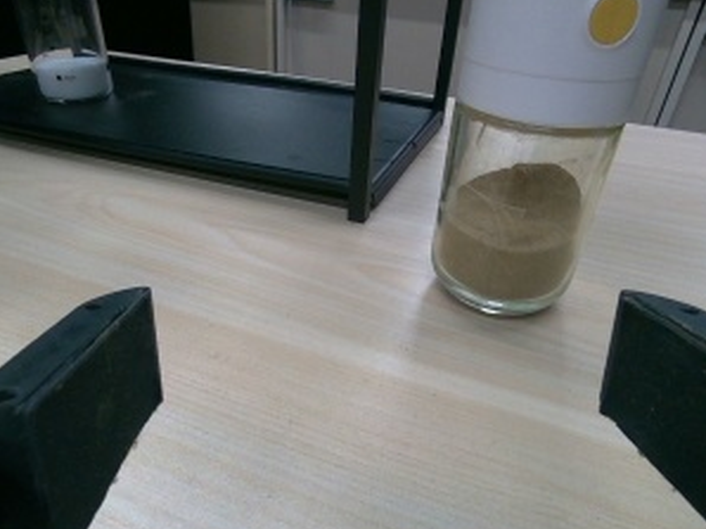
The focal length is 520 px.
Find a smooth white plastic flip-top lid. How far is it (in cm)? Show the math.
Position in the image: (560, 43)
Opposite edges: (463, 59), (647, 59)
Size in pixels = 647 − 463 = 184 px
Physical size ≈ 5.6 cm
Depth = focal length × physical size ÷ size in pixels = 520 × 5.6 ÷ 184 = 15.8 cm
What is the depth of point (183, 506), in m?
0.140
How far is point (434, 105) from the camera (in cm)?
42.8
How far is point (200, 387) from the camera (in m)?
0.176
